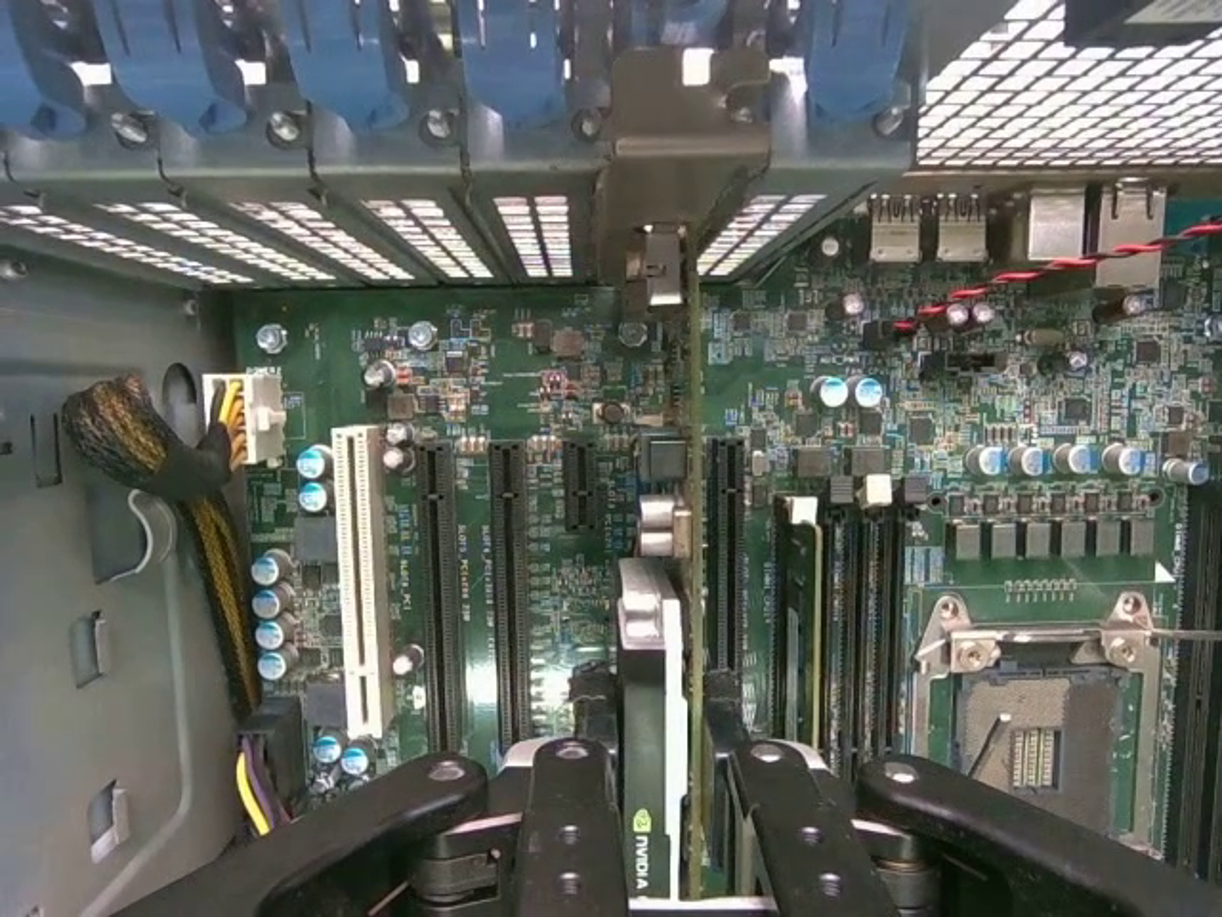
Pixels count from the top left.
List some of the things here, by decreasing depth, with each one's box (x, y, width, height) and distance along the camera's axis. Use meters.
1. green computer motherboard: [235, 224, 983, 630]; 0.219 m
2. black ram module: [769, 497, 56, 248]; 0.217 m
3. black cable bundle: [63, 374, 199, 348]; 0.142 m

